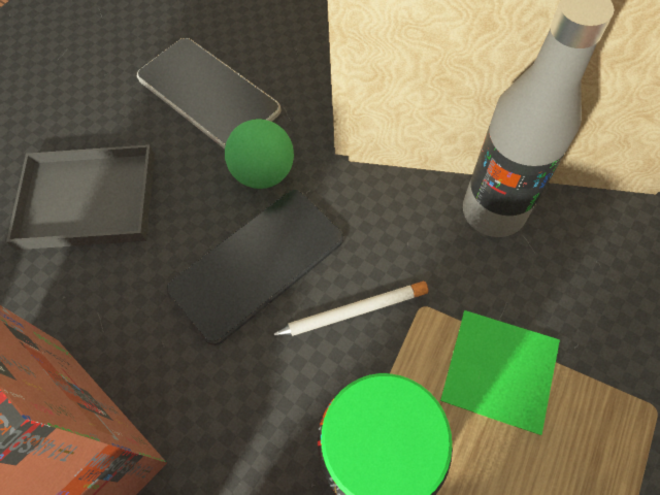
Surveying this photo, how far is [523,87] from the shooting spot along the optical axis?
0.38 m

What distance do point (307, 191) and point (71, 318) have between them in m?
0.24

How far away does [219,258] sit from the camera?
507 mm

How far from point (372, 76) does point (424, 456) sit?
291 millimetres

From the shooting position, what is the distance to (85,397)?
0.39 metres

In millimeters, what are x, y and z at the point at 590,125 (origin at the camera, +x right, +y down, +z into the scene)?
(213, -100, 459)

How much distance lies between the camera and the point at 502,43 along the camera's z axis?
1.308ft

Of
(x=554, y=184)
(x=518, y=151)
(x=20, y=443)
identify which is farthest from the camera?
(x=554, y=184)

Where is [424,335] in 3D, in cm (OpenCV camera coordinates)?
(8.0, 7.5, 47.5)

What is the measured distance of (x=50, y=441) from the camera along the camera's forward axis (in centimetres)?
27.9

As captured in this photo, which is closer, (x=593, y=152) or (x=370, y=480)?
(x=370, y=480)

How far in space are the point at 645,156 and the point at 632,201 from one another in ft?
0.19

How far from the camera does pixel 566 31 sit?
324mm

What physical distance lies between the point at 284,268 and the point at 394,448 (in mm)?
237

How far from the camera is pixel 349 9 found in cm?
39.3

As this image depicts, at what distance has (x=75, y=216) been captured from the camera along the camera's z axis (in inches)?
21.20
